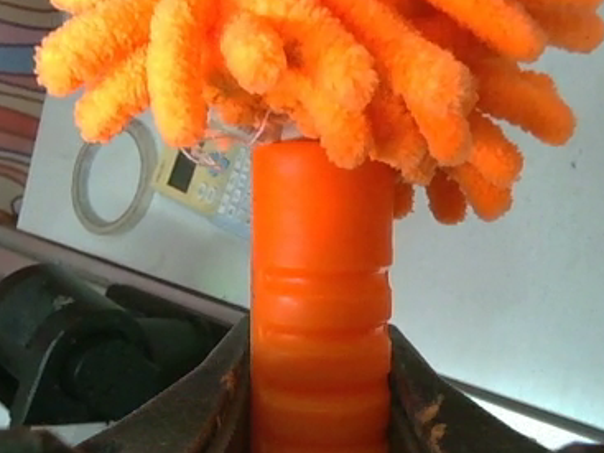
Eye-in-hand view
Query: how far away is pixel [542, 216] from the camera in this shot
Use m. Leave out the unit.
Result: 0.332
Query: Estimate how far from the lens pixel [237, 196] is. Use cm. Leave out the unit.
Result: 43.2
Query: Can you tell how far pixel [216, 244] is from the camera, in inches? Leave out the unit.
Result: 18.0
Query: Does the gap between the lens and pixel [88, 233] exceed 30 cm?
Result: Yes.
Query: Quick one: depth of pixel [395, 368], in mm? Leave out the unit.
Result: 110
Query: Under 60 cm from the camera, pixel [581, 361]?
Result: Yes.
